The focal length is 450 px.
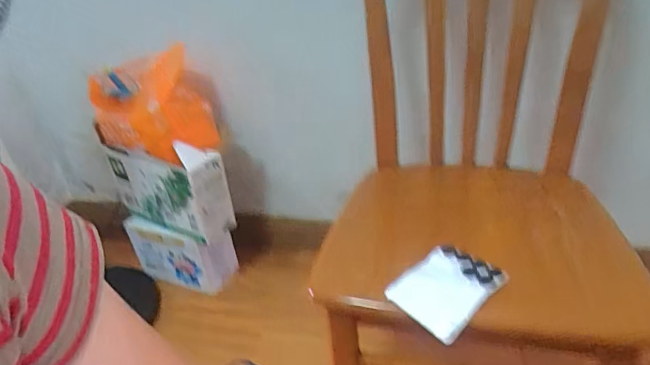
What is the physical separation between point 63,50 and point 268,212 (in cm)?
75.8

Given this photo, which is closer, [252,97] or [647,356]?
[647,356]

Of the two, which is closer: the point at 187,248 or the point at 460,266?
the point at 460,266

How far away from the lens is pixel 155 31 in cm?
104.1

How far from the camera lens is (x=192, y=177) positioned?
1079 mm

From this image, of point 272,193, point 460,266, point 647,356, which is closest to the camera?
point 460,266

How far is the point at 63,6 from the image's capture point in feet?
3.982

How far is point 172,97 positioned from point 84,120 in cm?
41.3

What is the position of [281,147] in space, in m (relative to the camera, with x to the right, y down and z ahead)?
(-0.123, -0.098, 1.255)

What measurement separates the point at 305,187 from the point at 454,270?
2.692 feet

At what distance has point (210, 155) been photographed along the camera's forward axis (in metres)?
1.081

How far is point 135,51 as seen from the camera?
114.6 cm

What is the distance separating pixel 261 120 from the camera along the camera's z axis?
1.163 meters

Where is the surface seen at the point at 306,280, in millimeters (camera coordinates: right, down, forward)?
(-47, 250, 1140)

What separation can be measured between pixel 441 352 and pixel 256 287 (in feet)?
2.262

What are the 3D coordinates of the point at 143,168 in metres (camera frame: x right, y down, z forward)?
(-0.459, -0.036, 1.125)

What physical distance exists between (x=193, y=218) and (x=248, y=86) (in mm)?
357

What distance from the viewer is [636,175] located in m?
1.071

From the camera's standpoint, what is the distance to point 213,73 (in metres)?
1.037

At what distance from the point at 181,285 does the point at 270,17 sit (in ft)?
2.782

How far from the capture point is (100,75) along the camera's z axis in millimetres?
1230

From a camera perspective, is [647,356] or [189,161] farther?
[189,161]

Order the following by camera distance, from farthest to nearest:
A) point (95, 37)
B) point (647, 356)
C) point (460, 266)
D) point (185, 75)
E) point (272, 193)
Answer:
point (272, 193) > point (95, 37) > point (185, 75) > point (647, 356) > point (460, 266)
